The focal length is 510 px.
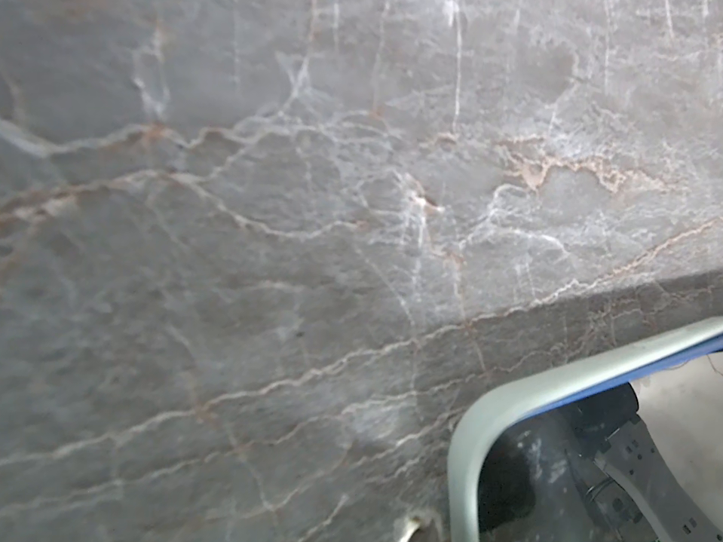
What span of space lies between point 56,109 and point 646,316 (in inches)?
4.92

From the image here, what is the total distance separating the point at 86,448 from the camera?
0.306 feet

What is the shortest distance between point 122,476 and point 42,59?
0.193 feet

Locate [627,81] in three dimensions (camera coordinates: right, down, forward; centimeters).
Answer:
(6.6, -4.5, 11.2)

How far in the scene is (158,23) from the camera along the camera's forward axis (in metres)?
0.09

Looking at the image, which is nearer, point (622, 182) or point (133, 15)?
point (133, 15)

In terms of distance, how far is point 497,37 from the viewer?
10.3 cm

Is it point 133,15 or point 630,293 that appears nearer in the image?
point 133,15

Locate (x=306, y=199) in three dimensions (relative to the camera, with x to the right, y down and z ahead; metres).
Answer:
(-0.008, -0.012, 0.097)

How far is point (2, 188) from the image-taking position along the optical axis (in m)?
0.09

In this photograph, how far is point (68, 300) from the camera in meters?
0.09

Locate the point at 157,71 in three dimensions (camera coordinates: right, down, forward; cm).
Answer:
(-2.9, -2.9, 9.1)

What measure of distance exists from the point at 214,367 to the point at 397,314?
3.2 cm

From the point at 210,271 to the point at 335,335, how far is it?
23 mm

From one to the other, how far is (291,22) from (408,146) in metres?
0.03

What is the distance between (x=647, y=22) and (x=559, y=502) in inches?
4.43

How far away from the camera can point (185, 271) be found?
94mm

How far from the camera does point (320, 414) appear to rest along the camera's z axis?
0.332ft

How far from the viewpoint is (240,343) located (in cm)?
9.7

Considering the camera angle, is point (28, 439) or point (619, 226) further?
point (619, 226)

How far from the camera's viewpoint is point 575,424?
0.11 metres
